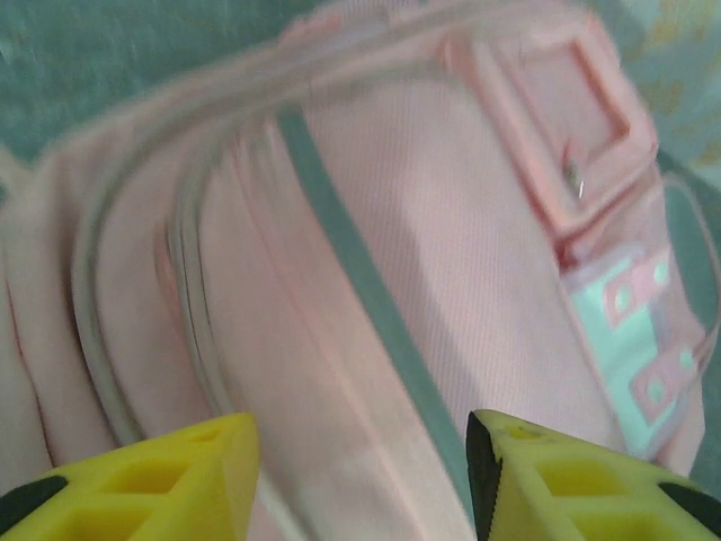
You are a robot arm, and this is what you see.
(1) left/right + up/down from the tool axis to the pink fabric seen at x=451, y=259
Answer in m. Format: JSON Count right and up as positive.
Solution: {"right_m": 0.033, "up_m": 0.004}
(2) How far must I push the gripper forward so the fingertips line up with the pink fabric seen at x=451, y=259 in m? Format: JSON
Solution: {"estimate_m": 0.081}
